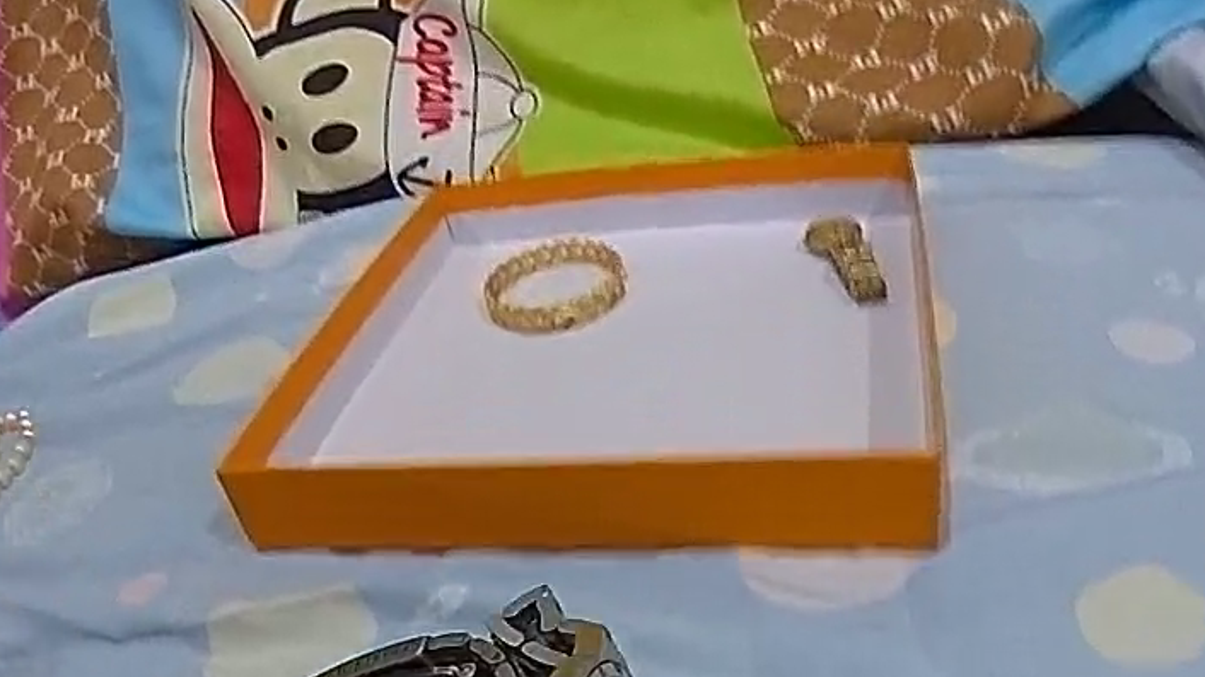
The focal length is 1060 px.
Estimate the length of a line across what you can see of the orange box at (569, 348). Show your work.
Physical size: about 21.7 cm
Edges: (299, 349), (935, 347)
Size in the image = sqrt((935 - 299)^2 + (349 - 347)^2) = 636 px
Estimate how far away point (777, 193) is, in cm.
41.6
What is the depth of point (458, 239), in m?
0.46
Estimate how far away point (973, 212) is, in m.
0.40
